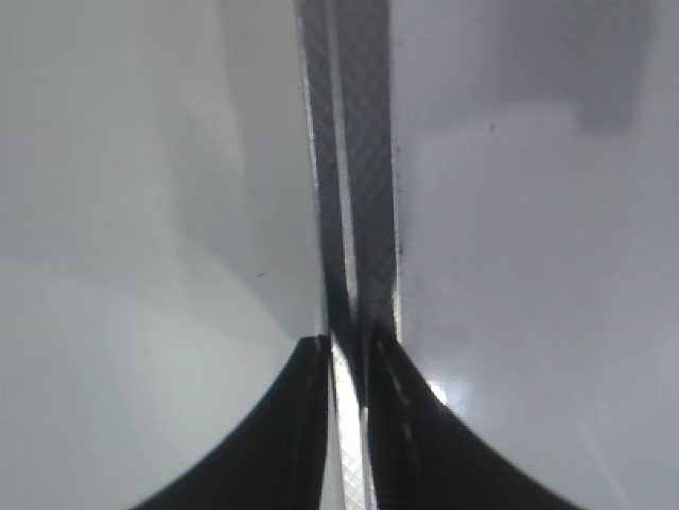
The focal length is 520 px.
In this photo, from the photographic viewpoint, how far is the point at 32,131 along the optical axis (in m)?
0.11

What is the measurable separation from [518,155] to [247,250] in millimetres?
63

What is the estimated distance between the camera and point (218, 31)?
0.10m

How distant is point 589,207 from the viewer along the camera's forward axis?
118 millimetres

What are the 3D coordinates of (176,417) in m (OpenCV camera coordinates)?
(-0.041, 0.045, 0.134)

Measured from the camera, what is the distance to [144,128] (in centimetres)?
10.9

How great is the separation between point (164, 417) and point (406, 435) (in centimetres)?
7.9

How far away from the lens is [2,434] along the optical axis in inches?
5.27

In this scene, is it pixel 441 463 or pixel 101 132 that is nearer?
pixel 441 463

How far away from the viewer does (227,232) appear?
0.12 metres

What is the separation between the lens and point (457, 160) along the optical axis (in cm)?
11.3

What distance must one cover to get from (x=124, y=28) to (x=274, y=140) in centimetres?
3.6

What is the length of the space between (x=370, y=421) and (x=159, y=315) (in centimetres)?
5.5

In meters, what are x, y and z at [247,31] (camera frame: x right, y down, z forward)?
(-0.018, -0.041, 0.103)

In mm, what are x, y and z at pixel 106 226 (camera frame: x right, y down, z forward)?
(-51, -2, 116)

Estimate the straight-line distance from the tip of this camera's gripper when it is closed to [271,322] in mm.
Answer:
25

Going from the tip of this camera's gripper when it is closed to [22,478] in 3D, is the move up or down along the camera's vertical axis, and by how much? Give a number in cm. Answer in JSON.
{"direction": "down", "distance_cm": 2.8}

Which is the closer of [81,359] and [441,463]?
[441,463]

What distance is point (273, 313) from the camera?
0.12 metres

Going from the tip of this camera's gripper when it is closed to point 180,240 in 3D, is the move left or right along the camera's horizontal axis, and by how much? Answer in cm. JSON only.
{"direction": "left", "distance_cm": 3.8}

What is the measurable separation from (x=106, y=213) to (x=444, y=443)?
84 mm

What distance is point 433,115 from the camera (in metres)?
0.11

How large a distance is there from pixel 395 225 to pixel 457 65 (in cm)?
3.6

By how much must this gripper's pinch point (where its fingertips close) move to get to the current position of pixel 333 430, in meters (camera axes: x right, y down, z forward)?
(-0.004, 0.016, 0.019)
